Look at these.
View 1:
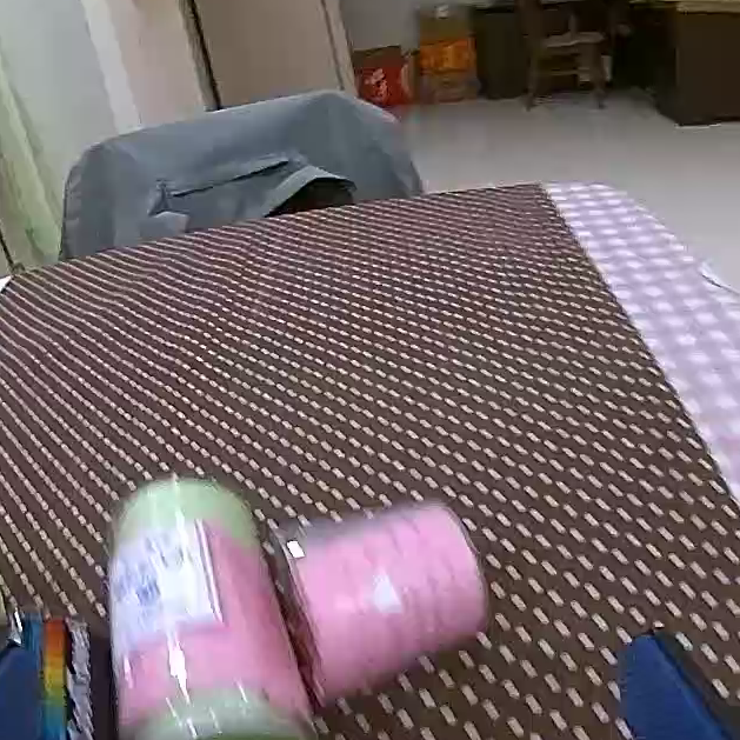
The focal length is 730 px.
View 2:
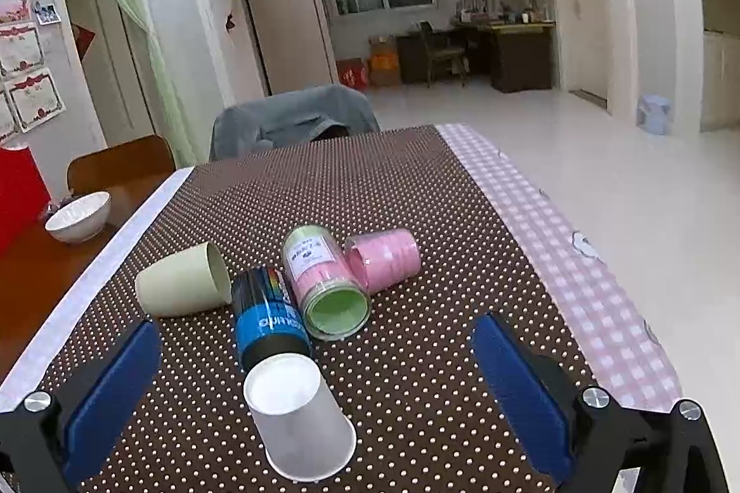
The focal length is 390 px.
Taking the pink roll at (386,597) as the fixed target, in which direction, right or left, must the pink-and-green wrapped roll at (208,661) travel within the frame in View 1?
right
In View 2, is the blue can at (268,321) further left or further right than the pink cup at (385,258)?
left
